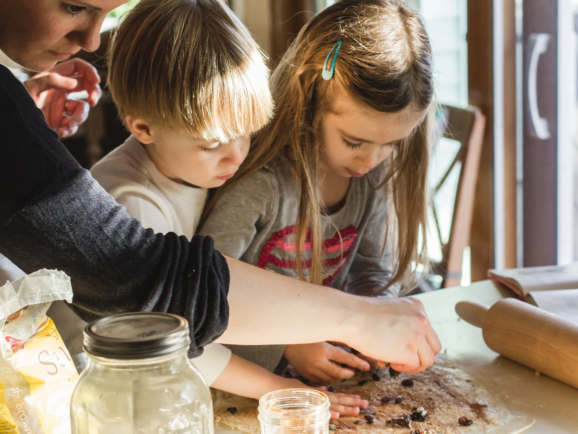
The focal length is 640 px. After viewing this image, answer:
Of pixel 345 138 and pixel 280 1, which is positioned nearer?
pixel 345 138

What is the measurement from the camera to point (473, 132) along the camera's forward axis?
2.10 meters

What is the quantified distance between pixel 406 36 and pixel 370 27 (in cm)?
8

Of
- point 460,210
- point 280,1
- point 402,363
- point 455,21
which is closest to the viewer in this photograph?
point 402,363

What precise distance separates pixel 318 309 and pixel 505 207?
190 cm

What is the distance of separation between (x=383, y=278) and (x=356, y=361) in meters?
0.41

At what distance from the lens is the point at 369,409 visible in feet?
3.08

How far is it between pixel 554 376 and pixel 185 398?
0.71m

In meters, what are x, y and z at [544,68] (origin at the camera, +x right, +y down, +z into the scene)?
(0.94, -0.55, 2.34)

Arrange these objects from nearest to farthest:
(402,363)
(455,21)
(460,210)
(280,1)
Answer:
1. (402,363)
2. (460,210)
3. (455,21)
4. (280,1)

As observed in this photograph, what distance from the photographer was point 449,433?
857 millimetres

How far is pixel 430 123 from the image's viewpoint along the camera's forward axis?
132 cm

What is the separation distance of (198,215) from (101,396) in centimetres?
71

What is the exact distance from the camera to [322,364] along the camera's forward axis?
105cm

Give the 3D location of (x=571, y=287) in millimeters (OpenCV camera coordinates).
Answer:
(593, 148, 1334)

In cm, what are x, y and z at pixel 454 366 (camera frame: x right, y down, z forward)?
(28, 25, 108)

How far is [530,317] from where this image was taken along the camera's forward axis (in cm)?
106

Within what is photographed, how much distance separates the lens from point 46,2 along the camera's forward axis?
28.5 inches

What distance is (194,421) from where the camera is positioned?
0.52 m

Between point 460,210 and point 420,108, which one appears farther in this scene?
point 460,210

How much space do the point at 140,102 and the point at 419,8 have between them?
2187 millimetres

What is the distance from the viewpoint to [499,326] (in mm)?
1084

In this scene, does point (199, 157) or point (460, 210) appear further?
point (460, 210)
